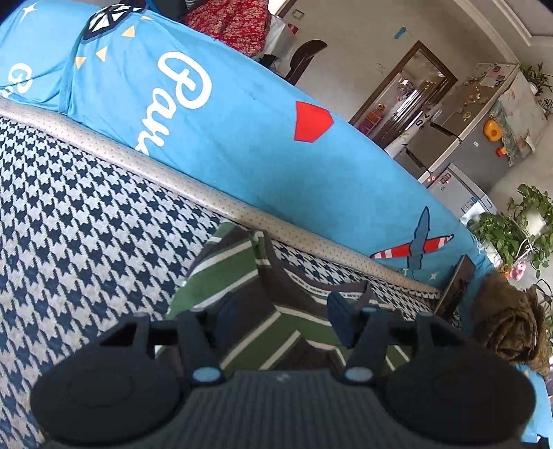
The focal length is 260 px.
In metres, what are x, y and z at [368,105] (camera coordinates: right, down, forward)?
(1.286, -1.981, 3.309)

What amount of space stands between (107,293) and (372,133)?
475.7 centimetres

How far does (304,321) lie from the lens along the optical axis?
0.27 m

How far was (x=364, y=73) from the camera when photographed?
2.99 metres

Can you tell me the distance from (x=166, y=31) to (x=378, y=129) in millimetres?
4642

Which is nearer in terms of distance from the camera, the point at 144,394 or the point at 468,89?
the point at 144,394

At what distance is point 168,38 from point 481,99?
6.797 feet

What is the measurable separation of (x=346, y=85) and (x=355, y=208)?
3573mm

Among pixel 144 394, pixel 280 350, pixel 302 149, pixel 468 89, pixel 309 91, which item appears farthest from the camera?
pixel 309 91

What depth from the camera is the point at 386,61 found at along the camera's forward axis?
111.00 inches

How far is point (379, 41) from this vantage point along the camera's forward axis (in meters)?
2.64

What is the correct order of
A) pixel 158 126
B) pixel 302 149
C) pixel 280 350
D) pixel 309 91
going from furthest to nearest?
pixel 309 91
pixel 302 149
pixel 158 126
pixel 280 350

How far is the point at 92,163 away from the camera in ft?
0.77

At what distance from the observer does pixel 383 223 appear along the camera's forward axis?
1.339ft

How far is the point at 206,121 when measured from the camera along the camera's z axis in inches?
11.16

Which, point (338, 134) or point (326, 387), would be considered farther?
point (338, 134)

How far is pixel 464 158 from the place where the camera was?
149.5 centimetres

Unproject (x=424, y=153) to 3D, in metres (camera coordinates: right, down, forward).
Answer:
(1.142, -0.679, 1.764)

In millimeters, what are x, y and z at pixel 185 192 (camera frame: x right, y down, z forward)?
(-116, -55, 290)

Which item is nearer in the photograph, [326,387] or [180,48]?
[326,387]

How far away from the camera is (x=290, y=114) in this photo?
0.992ft

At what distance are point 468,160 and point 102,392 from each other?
2.13 meters
